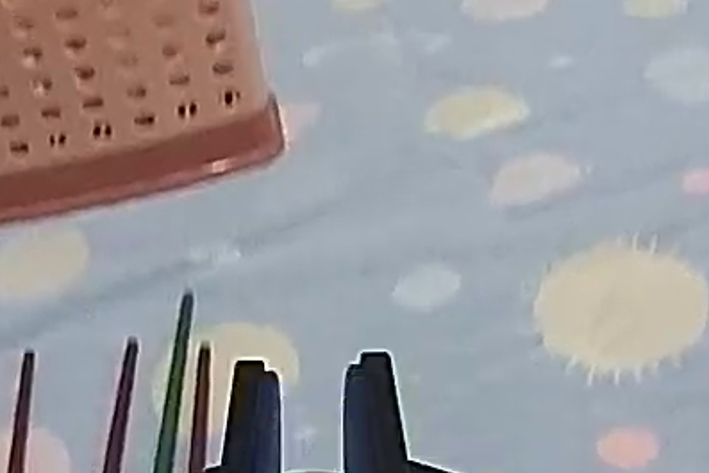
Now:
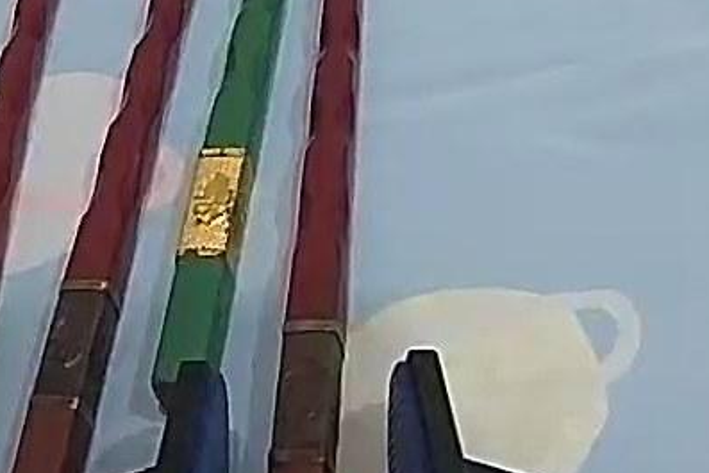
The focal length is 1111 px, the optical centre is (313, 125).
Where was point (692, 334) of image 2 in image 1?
out of view
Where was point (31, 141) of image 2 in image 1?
out of view
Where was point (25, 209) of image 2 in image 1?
out of view
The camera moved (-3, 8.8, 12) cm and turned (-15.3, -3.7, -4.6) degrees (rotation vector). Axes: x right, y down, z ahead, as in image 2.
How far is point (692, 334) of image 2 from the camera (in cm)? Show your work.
Same point in image 1: out of view, so can't triangulate
Depth by eye ≈ 13.0 cm
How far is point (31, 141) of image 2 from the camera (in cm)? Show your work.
Same point in image 1: out of view, so can't triangulate
Depth by eye ≈ 17.3 cm
